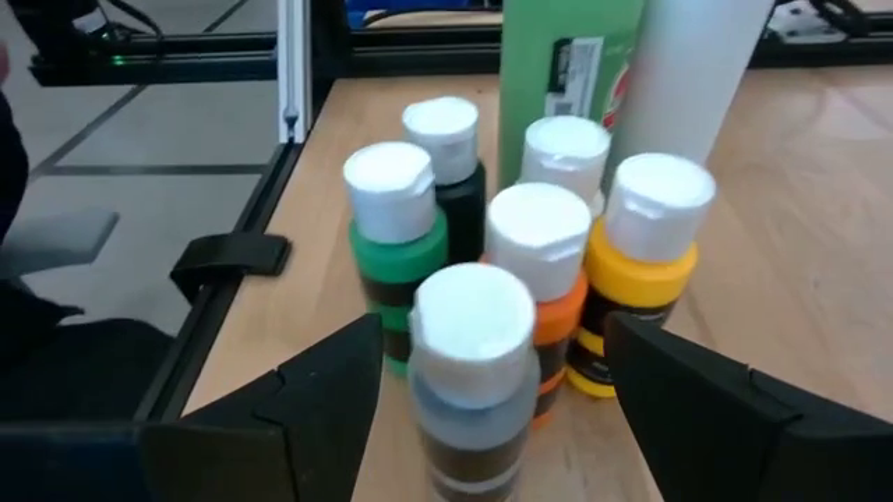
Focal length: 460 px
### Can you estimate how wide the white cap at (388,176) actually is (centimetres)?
2.5 centimetres

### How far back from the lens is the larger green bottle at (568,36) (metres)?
0.152 metres

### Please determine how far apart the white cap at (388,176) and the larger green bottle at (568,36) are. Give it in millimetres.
79 millimetres

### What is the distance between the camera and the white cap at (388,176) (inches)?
5.3 inches

